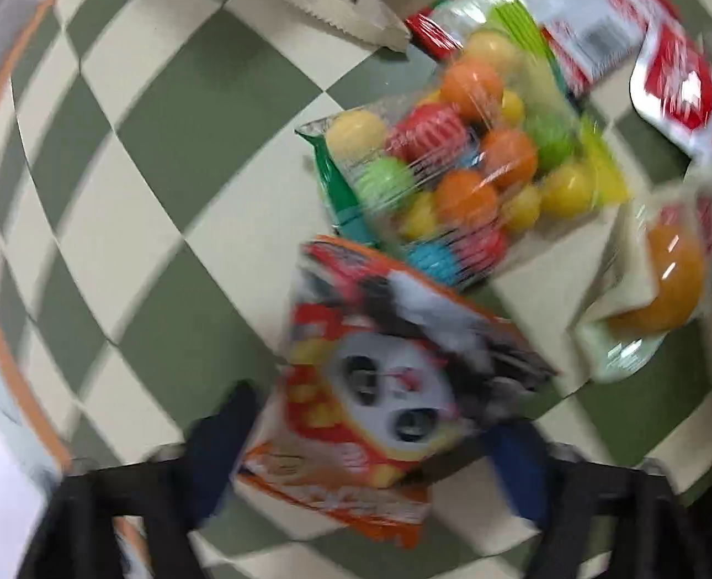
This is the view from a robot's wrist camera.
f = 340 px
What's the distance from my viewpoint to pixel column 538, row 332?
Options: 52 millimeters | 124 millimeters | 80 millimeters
124 millimeters
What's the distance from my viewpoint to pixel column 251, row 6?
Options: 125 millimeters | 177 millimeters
125 millimeters
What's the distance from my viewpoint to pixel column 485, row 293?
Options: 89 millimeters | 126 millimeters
126 millimeters
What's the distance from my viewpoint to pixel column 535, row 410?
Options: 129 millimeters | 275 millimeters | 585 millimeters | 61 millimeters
129 millimeters
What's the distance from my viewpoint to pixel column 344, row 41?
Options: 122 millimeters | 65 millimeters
122 millimeters
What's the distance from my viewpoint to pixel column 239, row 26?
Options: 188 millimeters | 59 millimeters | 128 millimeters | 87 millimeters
128 millimeters
